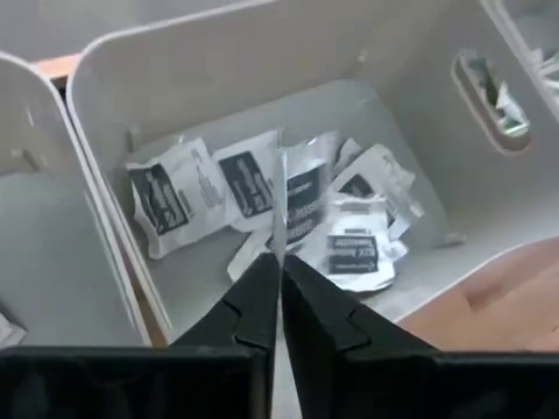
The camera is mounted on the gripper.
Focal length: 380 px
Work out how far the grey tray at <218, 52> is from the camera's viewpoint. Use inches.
I'd estimate 6.3 inches.
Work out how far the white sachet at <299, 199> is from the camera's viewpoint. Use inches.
I'd estimate 7.9 inches.
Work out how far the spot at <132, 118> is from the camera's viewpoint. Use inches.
I'd estimate 6.5 inches.
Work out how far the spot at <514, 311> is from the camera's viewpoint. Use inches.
I'd estimate 9.8 inches.
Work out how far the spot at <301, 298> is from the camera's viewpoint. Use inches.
I'd estimate 3.2 inches.
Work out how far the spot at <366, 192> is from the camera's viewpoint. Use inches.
I'd estimate 8.6 inches.
